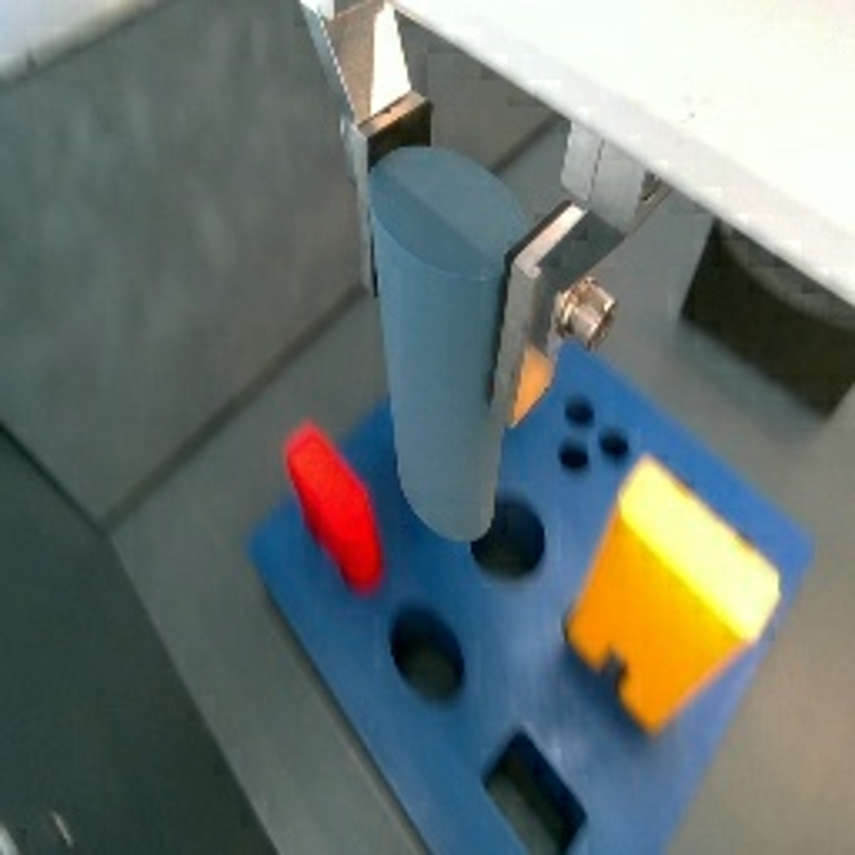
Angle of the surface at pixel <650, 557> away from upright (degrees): 3°
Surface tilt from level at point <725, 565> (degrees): 1°
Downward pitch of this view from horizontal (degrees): 54°
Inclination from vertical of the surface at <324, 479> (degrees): 89°
